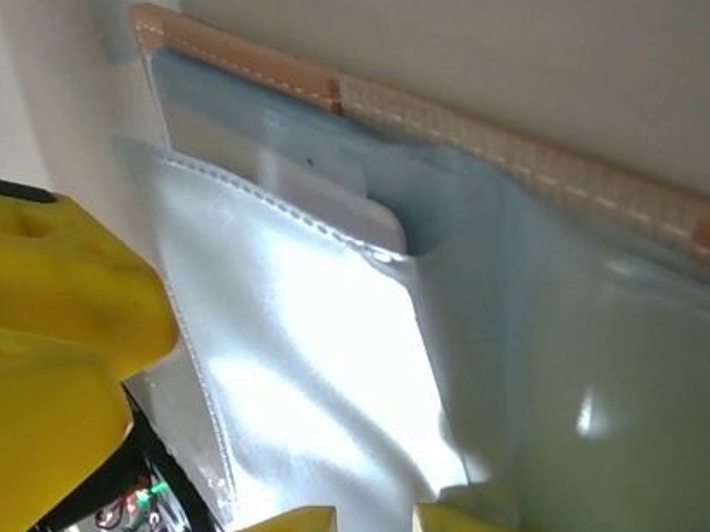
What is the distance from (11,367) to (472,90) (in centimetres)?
6.6

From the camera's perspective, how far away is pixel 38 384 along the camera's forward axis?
0.287 feet

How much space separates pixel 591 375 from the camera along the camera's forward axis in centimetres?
6.5

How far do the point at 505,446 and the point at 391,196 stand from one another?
0.033m

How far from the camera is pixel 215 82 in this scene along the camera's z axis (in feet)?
0.356

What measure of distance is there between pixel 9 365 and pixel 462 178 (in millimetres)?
62

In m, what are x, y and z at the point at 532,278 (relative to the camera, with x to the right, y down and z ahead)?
(0.017, 0.001, 0.066)

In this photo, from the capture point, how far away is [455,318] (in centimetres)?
7.6

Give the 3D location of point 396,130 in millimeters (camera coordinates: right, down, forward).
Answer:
(5, -15, 77)

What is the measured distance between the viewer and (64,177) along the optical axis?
0.285 m

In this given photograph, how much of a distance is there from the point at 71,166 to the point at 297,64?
0.648 feet

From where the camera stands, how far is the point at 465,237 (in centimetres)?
7.1

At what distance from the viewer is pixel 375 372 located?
93 mm

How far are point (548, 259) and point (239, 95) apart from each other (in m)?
0.059

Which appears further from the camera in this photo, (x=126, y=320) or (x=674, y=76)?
(x=126, y=320)

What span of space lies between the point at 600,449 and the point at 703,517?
0.44 inches

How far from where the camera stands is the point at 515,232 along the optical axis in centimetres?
6.6

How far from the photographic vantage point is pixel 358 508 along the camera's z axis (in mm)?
116

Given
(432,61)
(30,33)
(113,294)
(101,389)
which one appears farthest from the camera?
(30,33)

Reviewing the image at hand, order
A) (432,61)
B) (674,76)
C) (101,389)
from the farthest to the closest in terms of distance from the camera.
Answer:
(101,389) > (432,61) > (674,76)

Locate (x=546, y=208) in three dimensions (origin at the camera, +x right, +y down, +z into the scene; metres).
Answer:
(0.018, -0.005, 0.062)

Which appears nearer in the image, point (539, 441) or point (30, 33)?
point (539, 441)

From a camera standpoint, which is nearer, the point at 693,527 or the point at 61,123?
the point at 693,527
